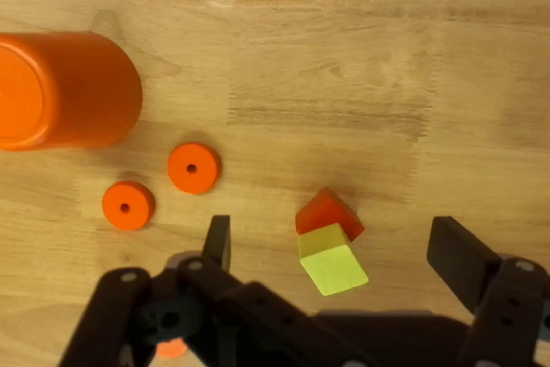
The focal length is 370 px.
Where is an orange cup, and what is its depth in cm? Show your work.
Position in the image: (52, 92)
Edge pixels: (44, 33), (46, 147)
Size in pixels = √((46 - 44)² + (147 - 33)²) = 114 px
Actual size ≈ 6.0 cm
Depth = focal length × actual size / size in pixels = 370 × 6.0 / 114 = 19.5 cm
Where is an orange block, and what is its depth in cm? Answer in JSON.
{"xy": [324, 211], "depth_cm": 24.0}
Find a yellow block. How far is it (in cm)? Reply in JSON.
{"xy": [331, 265], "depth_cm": 21.4}
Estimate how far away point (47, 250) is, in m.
0.30
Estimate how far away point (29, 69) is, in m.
0.18
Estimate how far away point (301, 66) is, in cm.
24.6
